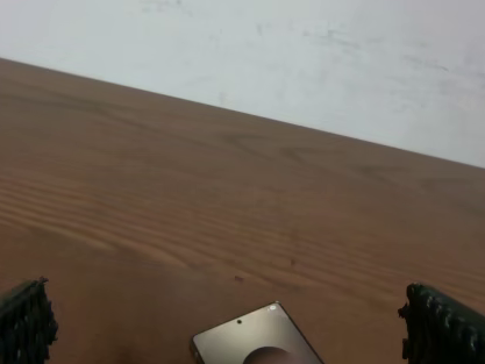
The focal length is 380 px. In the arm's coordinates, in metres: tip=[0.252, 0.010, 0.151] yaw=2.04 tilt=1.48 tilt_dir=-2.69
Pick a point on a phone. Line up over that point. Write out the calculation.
Phone: at (254, 349)
Where the gripper would land: below the image
Offset right in the image ~ 0.043 m
Offset up in the image ~ 0.092 m
Image right, in the arm's axes = (cos(yaw), sin(yaw)) = (cos(2.04), sin(2.04)) = (-0.452, 0.892)
Image up, in the arm's axes = (-sin(yaw), cos(yaw)) = (-0.892, -0.452)
Move = offset right * image right + offset up * image up = 0.043 * (-0.452, 0.892) + 0.092 * (-0.892, -0.452) = (-0.101, -0.003) m
Target = tip + move = (0.252, 0.010) + (-0.101, -0.003) = (0.151, 0.007) m
Length of the move = sqrt((-0.101)**2 + (-0.003)**2) = 0.101 m
Lined up before the move (within 0.02 m)? 0.101 >= 0.02, so no
